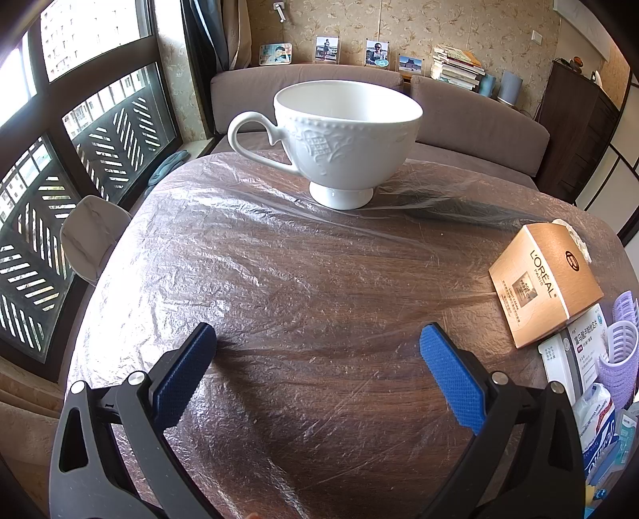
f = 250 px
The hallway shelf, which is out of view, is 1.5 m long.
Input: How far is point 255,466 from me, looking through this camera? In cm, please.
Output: 7.7
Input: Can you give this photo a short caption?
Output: A white teacup and a L'Oréal box sit on a plastic-covered brown table near a window.
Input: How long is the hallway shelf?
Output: 1.5 m
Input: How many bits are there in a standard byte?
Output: Eight bits
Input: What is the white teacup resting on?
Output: The teacup is on the brown table with a clear plastic cover.
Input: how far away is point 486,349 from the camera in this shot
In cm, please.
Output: 10.6
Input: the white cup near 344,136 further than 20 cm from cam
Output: no
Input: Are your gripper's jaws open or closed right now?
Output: Wide open
